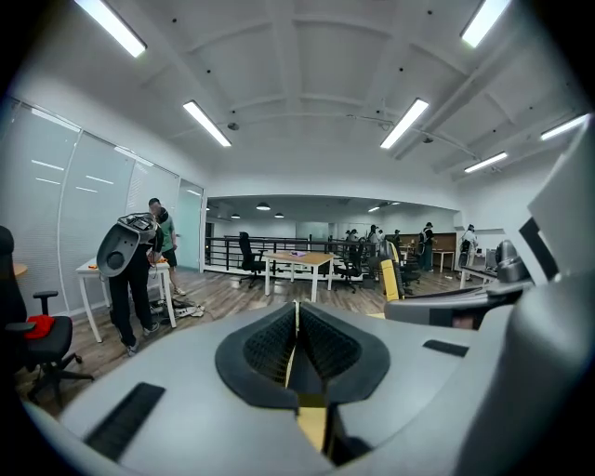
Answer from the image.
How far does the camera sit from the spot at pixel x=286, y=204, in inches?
Roughly 195.6 inches from the viewpoint.
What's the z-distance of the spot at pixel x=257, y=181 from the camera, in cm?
336.3 centimetres.
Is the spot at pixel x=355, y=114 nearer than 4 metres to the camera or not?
Yes
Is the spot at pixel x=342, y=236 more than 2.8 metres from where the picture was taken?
Yes
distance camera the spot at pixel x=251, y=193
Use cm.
It's roughly 337.2 centimetres from the lens.
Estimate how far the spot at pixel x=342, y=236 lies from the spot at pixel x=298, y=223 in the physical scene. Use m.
approx 1.653 metres
